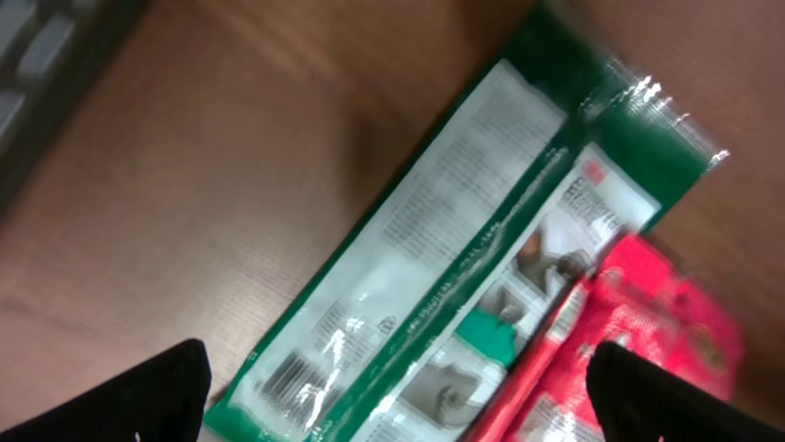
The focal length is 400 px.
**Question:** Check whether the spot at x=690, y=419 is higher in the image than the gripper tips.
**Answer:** No.

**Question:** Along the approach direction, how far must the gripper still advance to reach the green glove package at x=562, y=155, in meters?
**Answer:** 0.146 m.

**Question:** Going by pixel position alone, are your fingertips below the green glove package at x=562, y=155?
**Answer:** Yes.

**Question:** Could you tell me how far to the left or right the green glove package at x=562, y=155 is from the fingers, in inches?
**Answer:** 3.7 in right.

